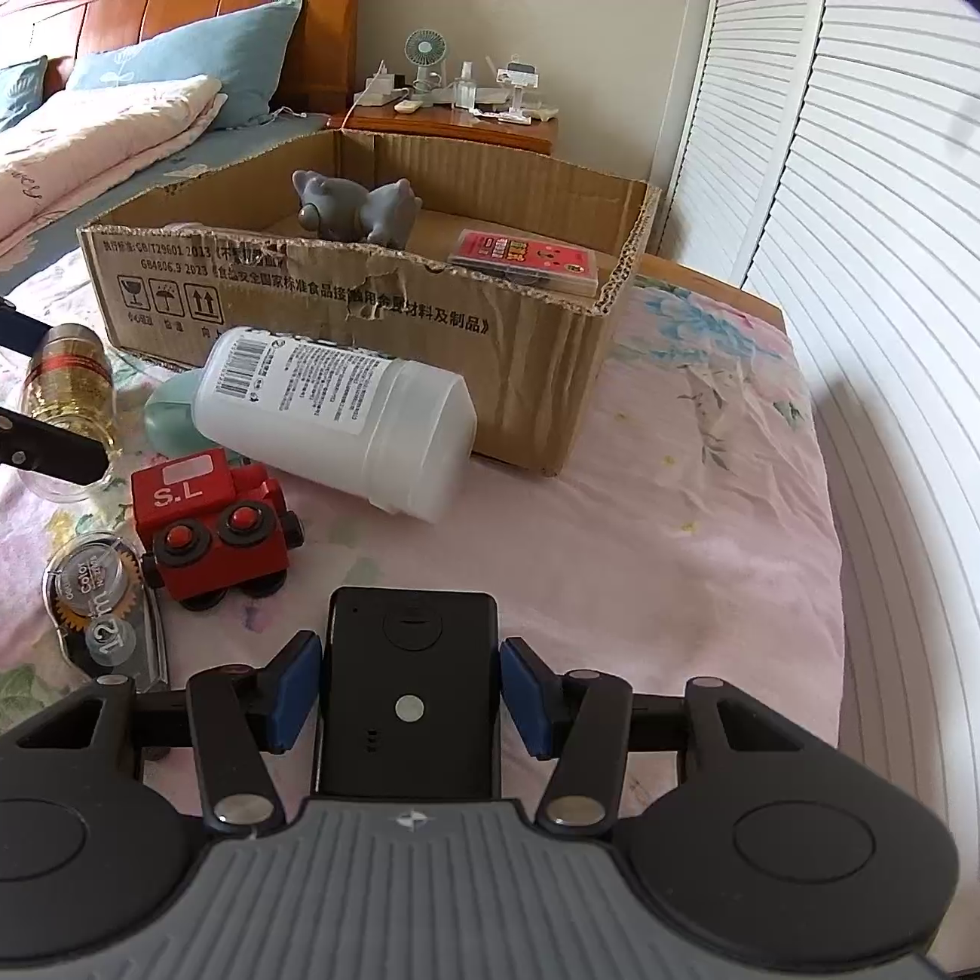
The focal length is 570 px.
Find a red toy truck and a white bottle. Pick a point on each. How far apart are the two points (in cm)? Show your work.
Red toy truck: pixel (212, 528), depth ≈ 17.0 cm
White bottle: pixel (340, 422), depth ≈ 15.7 cm
Offset across the image ≈ 5.2 cm
Depth offset = 17.0 - 15.7 = 1.3 cm
Distance = sqrt(offset across the image^2 + depth offset^2) = sqrt(5.2^2 + 1.3^2) = 5.4 cm
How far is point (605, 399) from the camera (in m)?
0.262
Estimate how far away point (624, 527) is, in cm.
20.7
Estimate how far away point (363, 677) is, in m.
0.116
